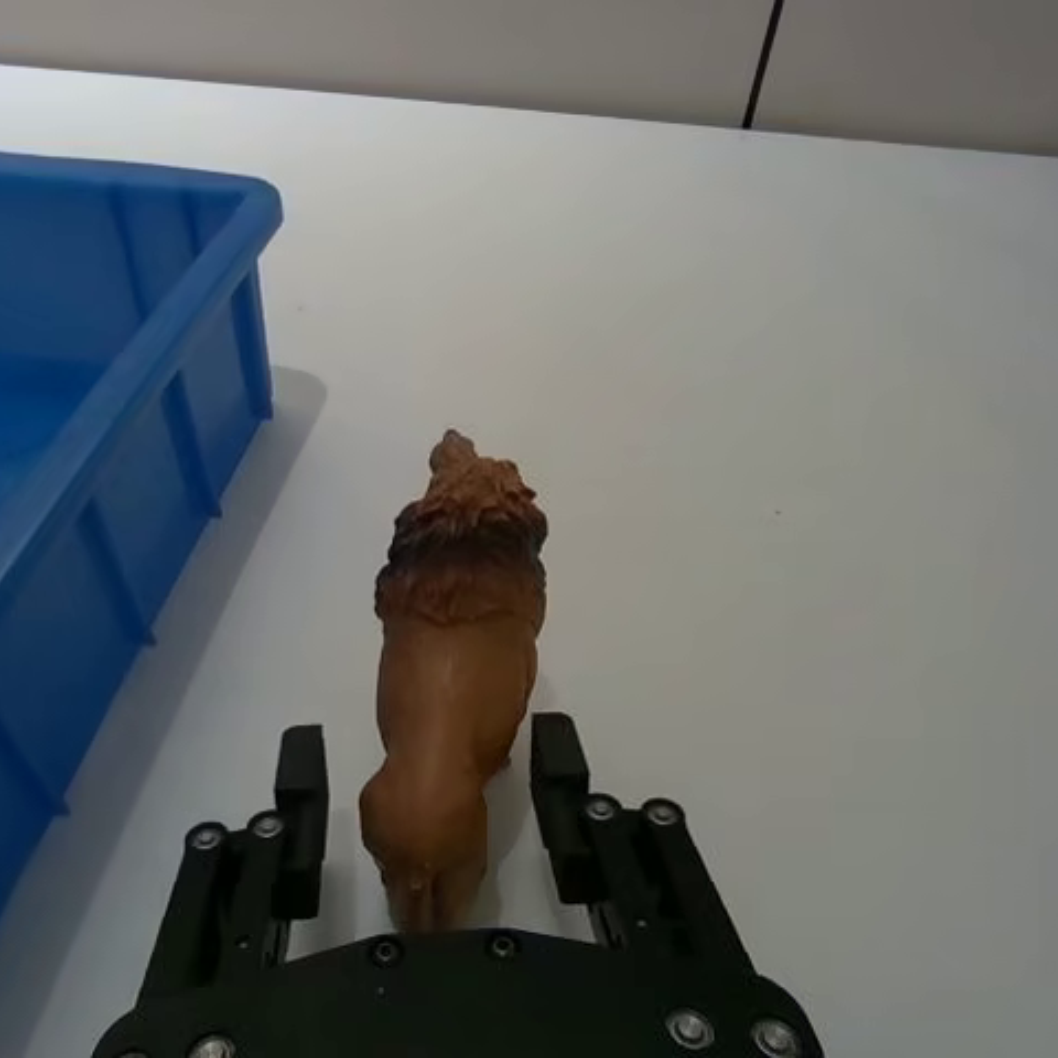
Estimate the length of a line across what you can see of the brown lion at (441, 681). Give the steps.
Real span: about 2.9 cm
Edge pixels: (377, 677), (531, 688)
Span in pixels = sqrt((531 - 377)^2 + (688 - 677)^2) = 154 px
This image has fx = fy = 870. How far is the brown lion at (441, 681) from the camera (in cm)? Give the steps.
Distance = focal length * real span / span in pixels = 870 * 2.9 / 154 = 16.4 cm
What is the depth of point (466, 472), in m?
0.17
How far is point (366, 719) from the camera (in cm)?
21.2
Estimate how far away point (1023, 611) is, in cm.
23.8
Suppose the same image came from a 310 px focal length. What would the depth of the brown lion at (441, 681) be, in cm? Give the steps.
Distance = focal length * real span / span in pixels = 310 * 2.9 / 154 = 5.8 cm
